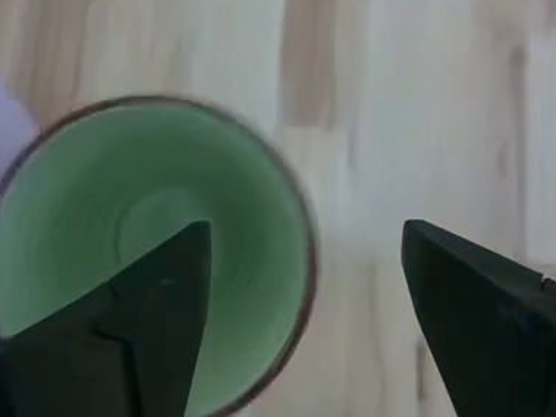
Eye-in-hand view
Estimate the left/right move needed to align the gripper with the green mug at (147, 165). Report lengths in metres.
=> Left 0.047m.
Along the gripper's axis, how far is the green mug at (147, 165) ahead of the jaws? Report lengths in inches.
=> 1.9in.
